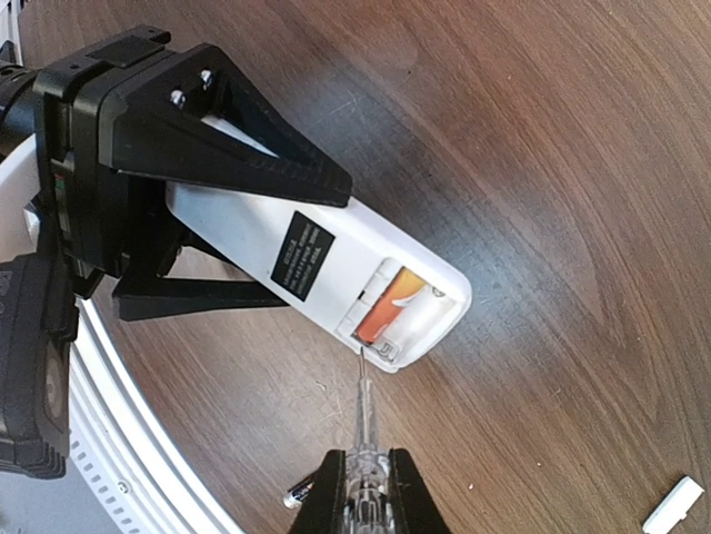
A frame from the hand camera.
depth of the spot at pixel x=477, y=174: 0.19 m
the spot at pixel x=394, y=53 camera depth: 0.20 m
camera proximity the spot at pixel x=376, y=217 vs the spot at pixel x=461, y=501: the spot at pixel x=376, y=217
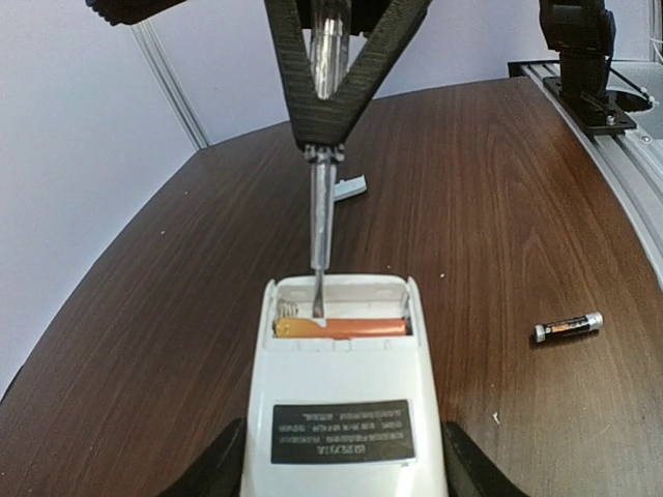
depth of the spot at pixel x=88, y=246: 0.49 m
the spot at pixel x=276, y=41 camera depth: 0.09 m
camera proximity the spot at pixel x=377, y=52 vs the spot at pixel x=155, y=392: the spot at pixel x=377, y=52
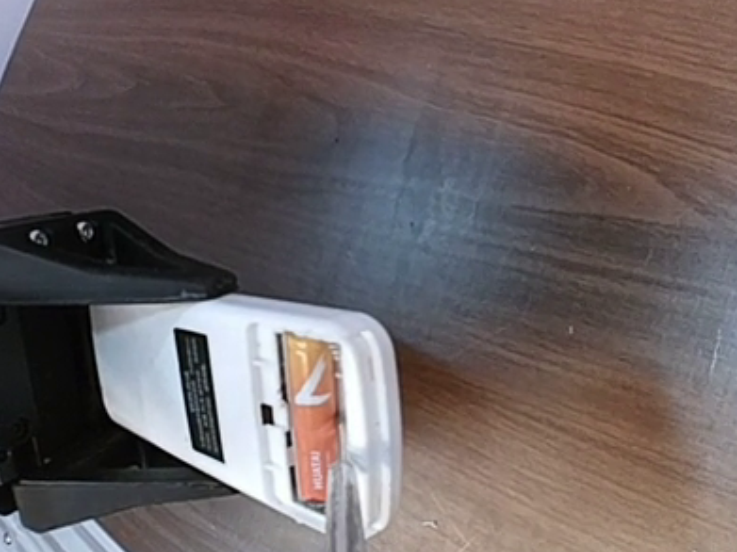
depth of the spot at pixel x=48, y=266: 0.16 m
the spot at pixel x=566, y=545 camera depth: 0.22 m
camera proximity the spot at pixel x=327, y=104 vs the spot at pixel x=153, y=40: the spot at pixel x=327, y=104
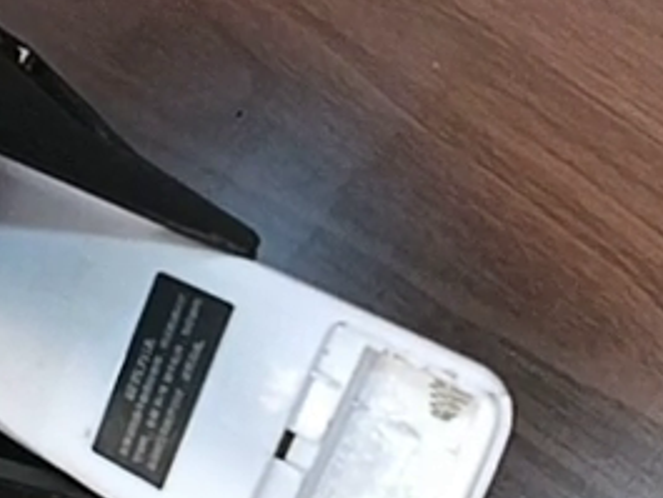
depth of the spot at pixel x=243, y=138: 0.24 m
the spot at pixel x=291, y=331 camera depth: 0.14 m
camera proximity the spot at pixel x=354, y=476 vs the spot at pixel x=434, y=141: the spot at pixel x=354, y=476
